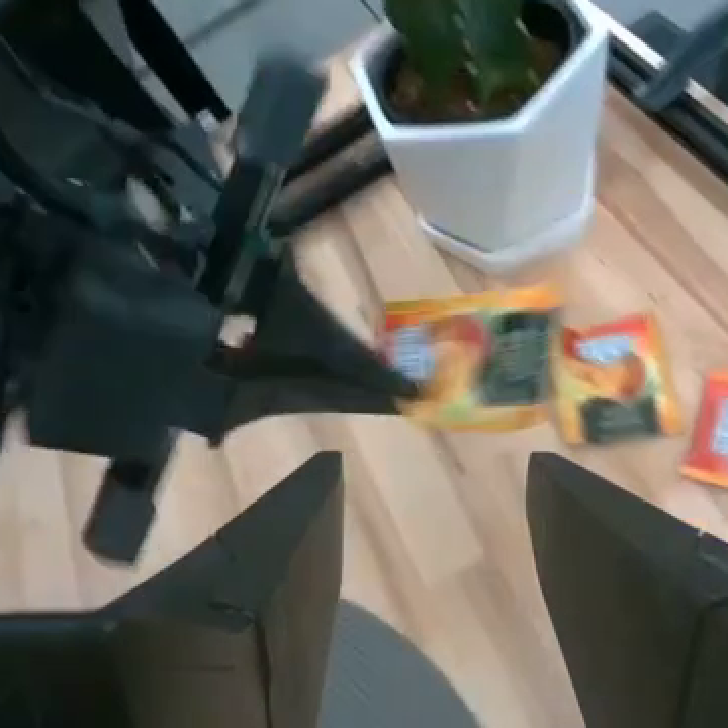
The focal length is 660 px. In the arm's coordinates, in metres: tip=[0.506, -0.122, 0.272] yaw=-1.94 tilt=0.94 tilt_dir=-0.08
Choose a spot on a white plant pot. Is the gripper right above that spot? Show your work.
White plant pot: pixel (488, 142)
Where the gripper would land: (601, 660)
Offset right in the image ≈ -0.006 m
Offset up in the image ≈ 0.234 m
Image right, in the arm's axes = (cos(yaw), sin(yaw)) = (cos(-1.94), sin(-1.94)) = (-0.361, -0.933)
Image up, in the arm's axes = (-sin(yaw), cos(yaw)) = (0.933, -0.361)
Move = offset right × image right + offset up × image up = -0.006 × (-0.361, -0.933) + 0.234 × (0.933, -0.361) = (0.220, -0.079) m
New position = tip + move = (0.506, -0.122) + (0.220, -0.079) = (0.726, -0.201) m
Distance to move = √(0.220² + (-0.079)²) = 0.234 m
Lined up (within 0.02 m)? 0.234 ≥ 0.02, so no
